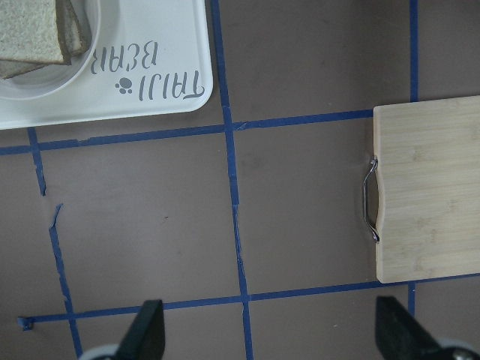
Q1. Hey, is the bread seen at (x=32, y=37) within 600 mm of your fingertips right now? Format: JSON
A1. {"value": true}

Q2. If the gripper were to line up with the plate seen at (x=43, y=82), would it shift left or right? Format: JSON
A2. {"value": "left"}

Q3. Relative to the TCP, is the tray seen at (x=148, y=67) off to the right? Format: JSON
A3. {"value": false}

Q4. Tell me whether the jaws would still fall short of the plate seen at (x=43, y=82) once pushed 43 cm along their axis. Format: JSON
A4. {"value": false}

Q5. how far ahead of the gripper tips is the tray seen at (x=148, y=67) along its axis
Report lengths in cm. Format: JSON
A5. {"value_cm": 27.3}

